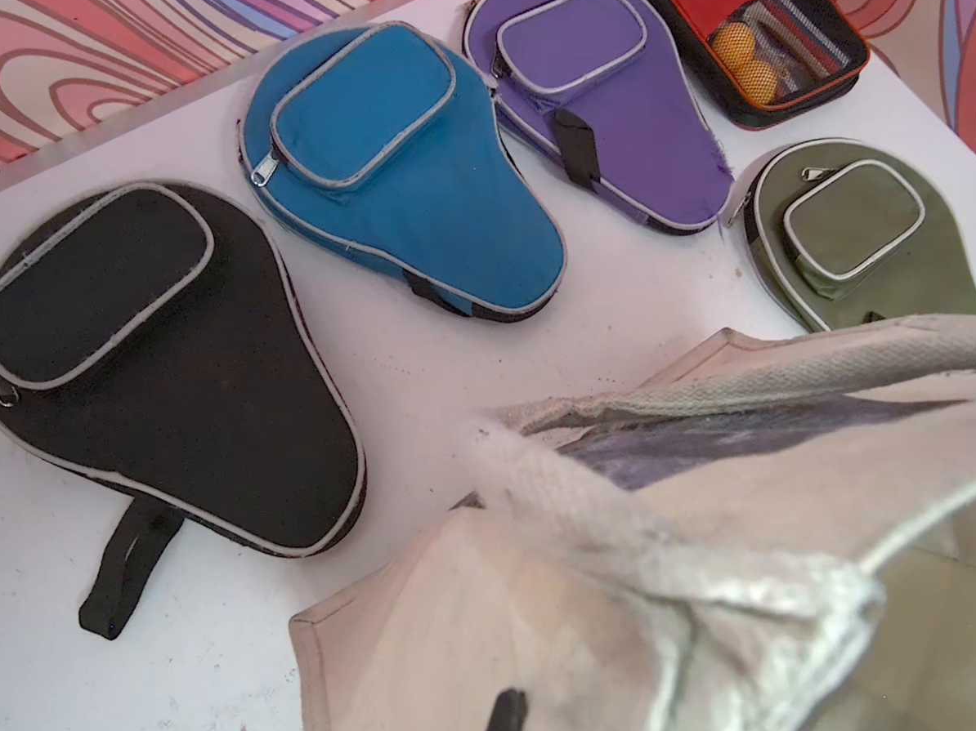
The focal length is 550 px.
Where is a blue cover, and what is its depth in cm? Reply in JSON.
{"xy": [377, 165], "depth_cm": 41.1}
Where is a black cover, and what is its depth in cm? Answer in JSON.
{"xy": [203, 416], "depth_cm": 35.0}
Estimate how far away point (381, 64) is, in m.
0.428
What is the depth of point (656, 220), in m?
0.467
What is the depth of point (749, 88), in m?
0.501
